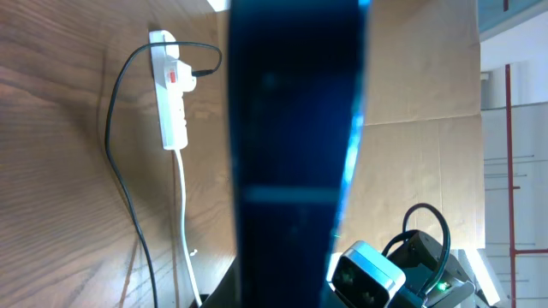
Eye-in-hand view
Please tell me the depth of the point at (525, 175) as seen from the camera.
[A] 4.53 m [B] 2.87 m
[B] 2.87 m
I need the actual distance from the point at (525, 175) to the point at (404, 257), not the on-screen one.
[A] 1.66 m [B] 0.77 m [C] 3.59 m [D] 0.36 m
[C] 3.59 m
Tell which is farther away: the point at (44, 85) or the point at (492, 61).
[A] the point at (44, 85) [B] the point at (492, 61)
[B] the point at (492, 61)
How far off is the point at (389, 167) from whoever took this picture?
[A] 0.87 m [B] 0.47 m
[A] 0.87 m
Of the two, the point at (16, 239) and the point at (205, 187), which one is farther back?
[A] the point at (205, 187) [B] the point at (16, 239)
[A] the point at (205, 187)
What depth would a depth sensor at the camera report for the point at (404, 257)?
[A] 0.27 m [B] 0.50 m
[A] 0.27 m
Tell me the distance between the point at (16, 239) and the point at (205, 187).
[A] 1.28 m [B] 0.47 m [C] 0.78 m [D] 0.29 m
[B] 0.47 m
